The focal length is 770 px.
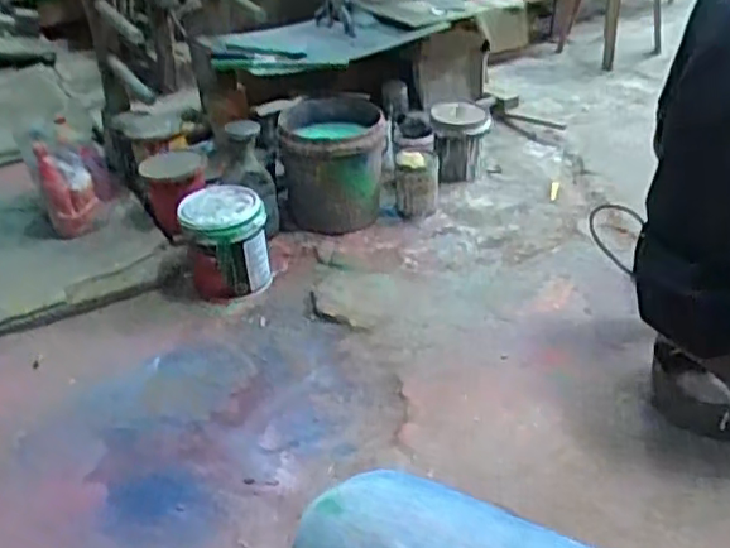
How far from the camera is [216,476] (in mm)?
1288

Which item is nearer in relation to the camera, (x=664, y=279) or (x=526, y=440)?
(x=664, y=279)

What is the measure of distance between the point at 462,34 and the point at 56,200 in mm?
1333

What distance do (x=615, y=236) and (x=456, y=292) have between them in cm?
45.3

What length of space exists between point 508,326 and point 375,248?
44.0 cm

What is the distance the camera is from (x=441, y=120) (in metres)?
2.166

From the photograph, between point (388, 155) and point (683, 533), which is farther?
point (388, 155)

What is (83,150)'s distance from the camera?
1953 millimetres

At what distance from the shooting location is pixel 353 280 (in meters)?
1.780

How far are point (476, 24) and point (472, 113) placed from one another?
0.609m

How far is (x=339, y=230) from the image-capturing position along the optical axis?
6.492 ft

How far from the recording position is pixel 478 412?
1.384 metres

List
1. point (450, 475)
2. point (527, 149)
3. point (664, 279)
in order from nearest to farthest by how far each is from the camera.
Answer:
point (664, 279), point (450, 475), point (527, 149)

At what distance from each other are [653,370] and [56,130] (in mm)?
1491

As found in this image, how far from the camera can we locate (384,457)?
1.308 m

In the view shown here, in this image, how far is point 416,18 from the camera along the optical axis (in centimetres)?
252.2

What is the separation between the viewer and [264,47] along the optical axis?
2.136 meters

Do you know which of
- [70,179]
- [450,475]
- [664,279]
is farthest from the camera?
[70,179]

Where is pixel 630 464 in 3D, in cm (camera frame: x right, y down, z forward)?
(44.0, 31.5, 126.9)

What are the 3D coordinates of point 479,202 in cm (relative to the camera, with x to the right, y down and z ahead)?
(31.8, -19.8, 213.1)

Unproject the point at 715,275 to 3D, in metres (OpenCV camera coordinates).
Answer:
(0.504, 0.003, 1.102)

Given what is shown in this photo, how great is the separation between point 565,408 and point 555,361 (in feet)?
0.410
